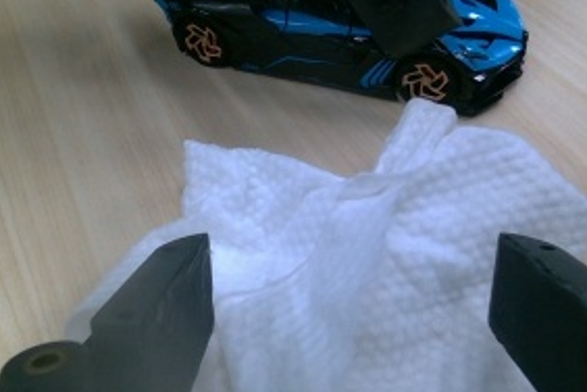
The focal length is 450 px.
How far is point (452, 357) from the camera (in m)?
0.10
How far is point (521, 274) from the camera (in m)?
0.08
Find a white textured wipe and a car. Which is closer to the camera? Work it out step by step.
White textured wipe: at (367, 382), depth ≈ 10.7 cm
Car: at (390, 42), depth ≈ 14.1 cm
Comparison: 10.7 < 14.1
Answer: white textured wipe
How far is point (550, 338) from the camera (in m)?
0.07
